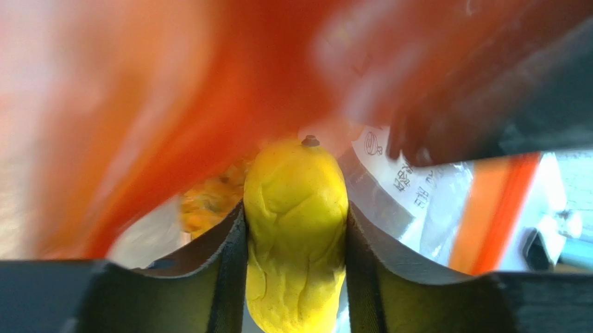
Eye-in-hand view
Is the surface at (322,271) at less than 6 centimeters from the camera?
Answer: No.
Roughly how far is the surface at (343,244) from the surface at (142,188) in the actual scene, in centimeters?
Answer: 19.4 centimeters.
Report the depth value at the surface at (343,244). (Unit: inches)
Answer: 5.0 inches.
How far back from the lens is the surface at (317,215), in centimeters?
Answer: 11.5 centimeters.
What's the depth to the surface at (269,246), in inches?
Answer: 4.7 inches.
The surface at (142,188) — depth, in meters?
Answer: 0.249 meters.
